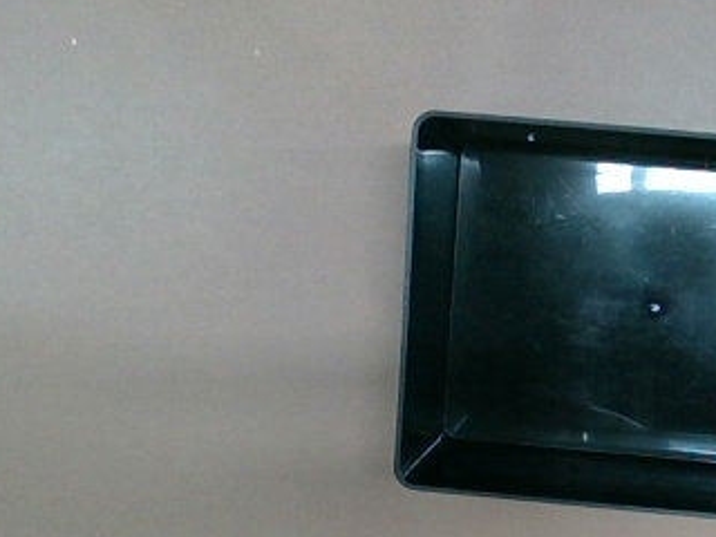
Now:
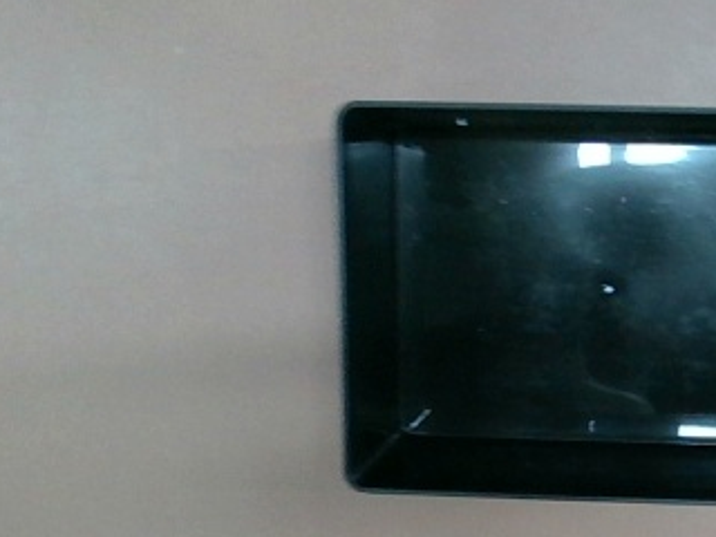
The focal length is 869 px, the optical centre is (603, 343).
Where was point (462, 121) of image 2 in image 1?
[531, 137]
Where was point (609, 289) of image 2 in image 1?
[657, 308]
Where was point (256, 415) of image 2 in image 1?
[302, 409]
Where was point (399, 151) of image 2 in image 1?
[463, 162]
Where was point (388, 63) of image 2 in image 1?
[458, 78]
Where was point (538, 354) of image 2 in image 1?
[583, 367]
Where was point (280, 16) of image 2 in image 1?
[358, 27]
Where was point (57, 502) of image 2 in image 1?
[98, 483]
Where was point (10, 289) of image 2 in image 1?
[72, 272]
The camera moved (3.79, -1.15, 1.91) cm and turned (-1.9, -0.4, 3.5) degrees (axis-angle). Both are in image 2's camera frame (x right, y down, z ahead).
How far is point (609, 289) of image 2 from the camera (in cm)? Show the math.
In image 1: (657, 308)
Lens distortion: small
With the camera's turn undone = (657, 308) rotated by (1.9, 0.4, -3.5) degrees = (660, 276)
Disparity in x = 660 - 609 = 51 px
Pixels from centre = 660 - 603 = 57 px
Depth = (focal length × move right - pixels from centre × move ahead) / disparity = (869 × 3.79 - 57 × 1.91) / 51 = (3293.51 - 108.87) / 51 = 3184.64 / 51 = 62.4 cm
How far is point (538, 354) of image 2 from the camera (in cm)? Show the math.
In image 1: (583, 367)
Lens distortion: small
With the camera's turn undone = (583, 367) rotated by (1.9, 0.4, -3.5) degrees = (590, 339)
Disparity in x = 590 - 538 = 52 px
Pixels from centre = 590 - 603 = -13 px
Depth = (focal length × move right - pixels from centre × move ahead) / disparity = (869 × 3.79 - (-13) × 1.91) / 52 = (3293.51 - (-24.83)) / 52 = 3318.34 / 52 = 63.8 cm
